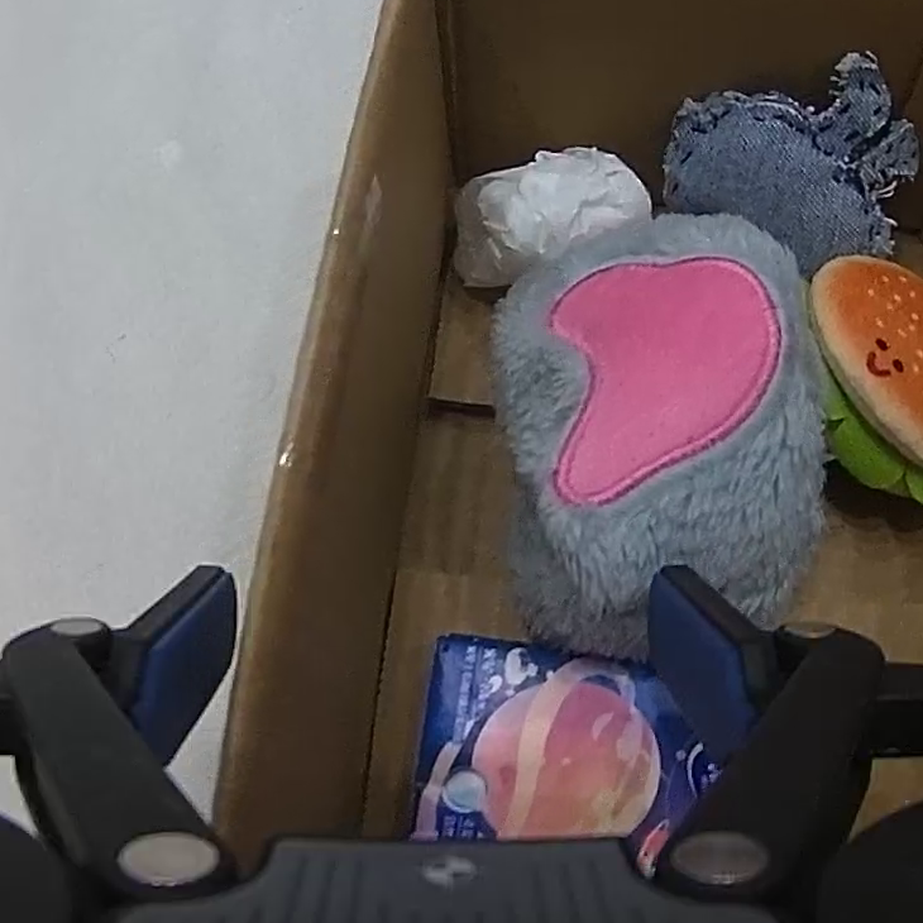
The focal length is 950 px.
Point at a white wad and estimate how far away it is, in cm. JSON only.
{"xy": [544, 205], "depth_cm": 21.1}
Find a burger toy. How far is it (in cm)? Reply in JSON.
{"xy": [904, 376], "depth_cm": 18.2}
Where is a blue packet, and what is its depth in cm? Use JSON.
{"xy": [556, 742], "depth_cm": 16.9}
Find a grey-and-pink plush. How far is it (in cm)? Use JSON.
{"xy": [658, 401], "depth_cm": 15.6}
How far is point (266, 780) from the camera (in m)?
0.122
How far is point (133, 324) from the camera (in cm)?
27.7
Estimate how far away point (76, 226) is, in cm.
30.0
